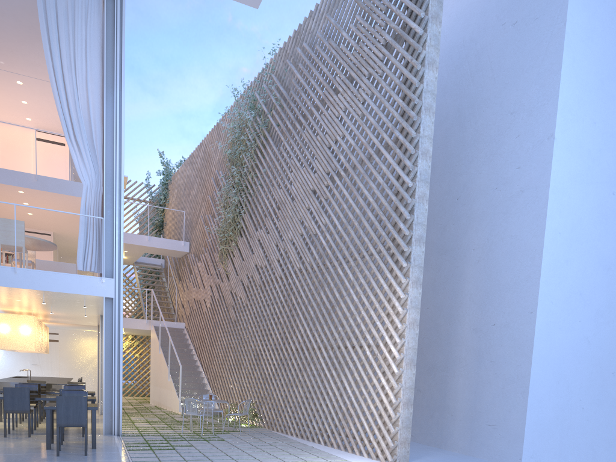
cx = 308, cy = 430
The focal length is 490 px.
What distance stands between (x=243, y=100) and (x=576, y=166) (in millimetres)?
4315

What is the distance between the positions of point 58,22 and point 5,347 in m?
3.32

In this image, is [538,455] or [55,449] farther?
[538,455]

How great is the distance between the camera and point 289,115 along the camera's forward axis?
5.22 m

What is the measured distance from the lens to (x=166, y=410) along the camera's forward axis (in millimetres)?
7286

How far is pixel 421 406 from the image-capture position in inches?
200

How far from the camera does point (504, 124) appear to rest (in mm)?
4055

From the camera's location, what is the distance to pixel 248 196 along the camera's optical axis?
6019 millimetres

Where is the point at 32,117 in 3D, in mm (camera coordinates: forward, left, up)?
(6344, 3535, 4012)

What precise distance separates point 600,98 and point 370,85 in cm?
174

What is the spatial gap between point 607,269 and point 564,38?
168 centimetres

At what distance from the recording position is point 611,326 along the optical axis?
13.5 ft

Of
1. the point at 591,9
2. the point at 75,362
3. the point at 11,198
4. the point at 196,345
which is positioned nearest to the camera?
the point at 591,9

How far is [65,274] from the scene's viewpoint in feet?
13.8

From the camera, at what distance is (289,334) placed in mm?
5197

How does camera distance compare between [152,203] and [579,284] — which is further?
[152,203]

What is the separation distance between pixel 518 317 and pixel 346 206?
1.72 meters

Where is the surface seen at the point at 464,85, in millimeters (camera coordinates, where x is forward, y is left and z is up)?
(4493, -1417, 3131)

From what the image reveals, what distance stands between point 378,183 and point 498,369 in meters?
1.79

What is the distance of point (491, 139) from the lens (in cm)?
419

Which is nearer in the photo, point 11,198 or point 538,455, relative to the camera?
point 538,455

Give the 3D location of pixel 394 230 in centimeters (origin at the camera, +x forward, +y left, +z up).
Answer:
(370, -65, 150)

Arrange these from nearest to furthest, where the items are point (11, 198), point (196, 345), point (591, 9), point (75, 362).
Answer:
point (591, 9) < point (11, 198) < point (196, 345) < point (75, 362)
